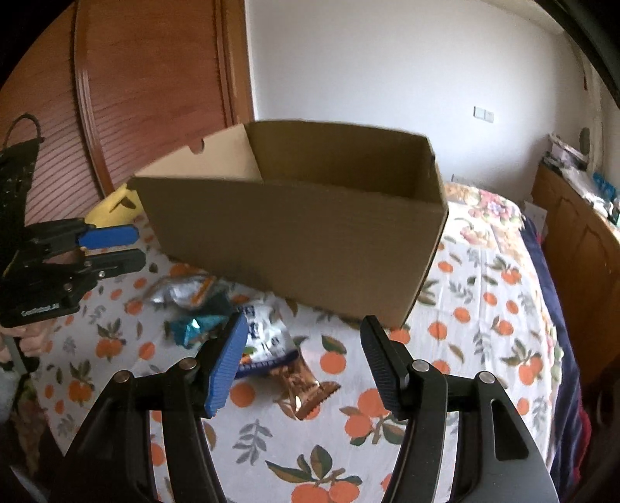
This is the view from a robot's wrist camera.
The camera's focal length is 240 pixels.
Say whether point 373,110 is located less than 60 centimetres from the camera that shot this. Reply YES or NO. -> NO
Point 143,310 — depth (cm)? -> about 21.7 centimetres
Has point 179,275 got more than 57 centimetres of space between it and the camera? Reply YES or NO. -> NO
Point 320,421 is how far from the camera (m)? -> about 0.140 metres
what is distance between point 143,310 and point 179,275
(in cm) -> about 6.3 centimetres
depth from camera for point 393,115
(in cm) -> about 149.5 centimetres
